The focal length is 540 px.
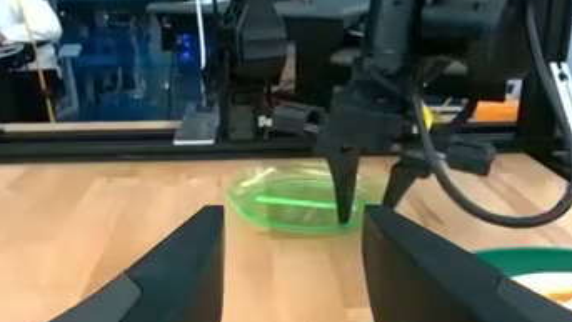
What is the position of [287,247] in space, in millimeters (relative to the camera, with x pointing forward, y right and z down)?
(460, 0, 72)

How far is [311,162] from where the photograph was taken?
2.096 feet

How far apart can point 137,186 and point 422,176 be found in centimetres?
30.6

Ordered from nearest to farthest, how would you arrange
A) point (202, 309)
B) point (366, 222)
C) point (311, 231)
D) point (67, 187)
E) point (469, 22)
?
1. point (202, 309)
2. point (366, 222)
3. point (469, 22)
4. point (311, 231)
5. point (67, 187)

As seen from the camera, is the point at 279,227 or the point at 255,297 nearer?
the point at 255,297

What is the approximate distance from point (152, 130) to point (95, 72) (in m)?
2.895

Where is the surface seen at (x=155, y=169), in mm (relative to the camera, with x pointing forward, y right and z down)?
(624, -153, 10)

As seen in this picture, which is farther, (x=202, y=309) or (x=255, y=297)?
(x=255, y=297)

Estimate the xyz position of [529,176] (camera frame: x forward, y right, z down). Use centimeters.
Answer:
(62.2, 26.8, 1.6)

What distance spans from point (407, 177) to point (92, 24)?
325.2 cm

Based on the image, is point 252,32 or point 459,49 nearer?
point 459,49

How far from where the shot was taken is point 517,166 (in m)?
0.650

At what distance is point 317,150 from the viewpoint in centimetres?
45.3

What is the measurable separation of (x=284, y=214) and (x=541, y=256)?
0.223m

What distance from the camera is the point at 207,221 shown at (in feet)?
0.316

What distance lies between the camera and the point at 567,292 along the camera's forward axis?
32.7 cm

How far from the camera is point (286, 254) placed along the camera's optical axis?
0.451m

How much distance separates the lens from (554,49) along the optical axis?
642 millimetres

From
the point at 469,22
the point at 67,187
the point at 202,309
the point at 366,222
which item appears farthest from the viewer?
the point at 67,187

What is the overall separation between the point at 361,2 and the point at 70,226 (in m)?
0.793

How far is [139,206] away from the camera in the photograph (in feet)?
1.725

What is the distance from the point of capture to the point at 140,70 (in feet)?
11.087

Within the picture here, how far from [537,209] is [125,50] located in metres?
3.161
